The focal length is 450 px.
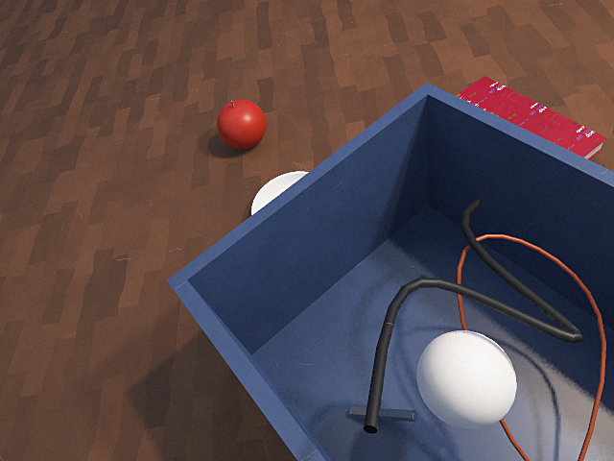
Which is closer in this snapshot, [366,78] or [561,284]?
[561,284]

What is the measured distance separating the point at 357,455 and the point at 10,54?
1.16 metres

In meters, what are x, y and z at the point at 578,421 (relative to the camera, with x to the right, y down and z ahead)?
(0.234, 0.165, 0.393)

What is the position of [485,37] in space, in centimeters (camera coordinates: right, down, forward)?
(28.6, -30.7, 72.6)

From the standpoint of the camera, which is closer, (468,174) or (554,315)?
(554,315)

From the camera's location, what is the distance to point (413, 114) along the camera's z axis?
43.1 cm

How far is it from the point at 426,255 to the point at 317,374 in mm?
180

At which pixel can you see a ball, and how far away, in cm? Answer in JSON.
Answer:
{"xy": [466, 379], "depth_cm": 29.3}

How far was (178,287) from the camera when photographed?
35.8 cm

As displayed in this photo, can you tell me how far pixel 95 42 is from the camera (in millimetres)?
1002

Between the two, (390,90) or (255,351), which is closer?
(255,351)

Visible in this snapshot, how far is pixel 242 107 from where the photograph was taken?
64.8cm

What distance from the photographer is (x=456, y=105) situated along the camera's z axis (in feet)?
1.35

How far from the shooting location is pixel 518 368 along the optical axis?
16.85 inches

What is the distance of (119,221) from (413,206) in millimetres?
417

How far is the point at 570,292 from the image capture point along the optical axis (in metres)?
0.45

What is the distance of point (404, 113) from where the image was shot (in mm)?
420

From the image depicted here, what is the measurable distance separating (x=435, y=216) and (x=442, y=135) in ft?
0.41
